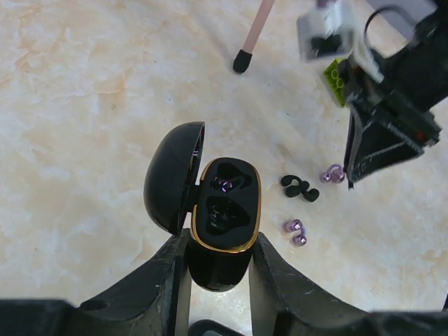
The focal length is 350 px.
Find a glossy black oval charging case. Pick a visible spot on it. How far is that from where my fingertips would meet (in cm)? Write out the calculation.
Where the fingertips would meet: pixel (218, 241), depth: about 14.9 cm
Glossy black oval charging case: pixel (221, 201), depth: about 11.9 cm
Forward = object depth - fingertip depth = 11.9 - 14.9 = -3.0 cm
Right of the fingertips: about 0.1 cm
Down from the fingertips: about -1.7 cm
Distance = sqrt(forward^2 + right^2 + down^2) = sqrt((-3.0)^2 + 0.1^2 + (-1.7)^2) = 3.4 cm
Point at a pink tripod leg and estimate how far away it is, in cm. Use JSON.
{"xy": [242, 60], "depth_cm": 44.5}
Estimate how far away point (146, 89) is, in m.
0.396
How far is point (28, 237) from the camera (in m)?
0.292
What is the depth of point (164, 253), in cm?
11.5
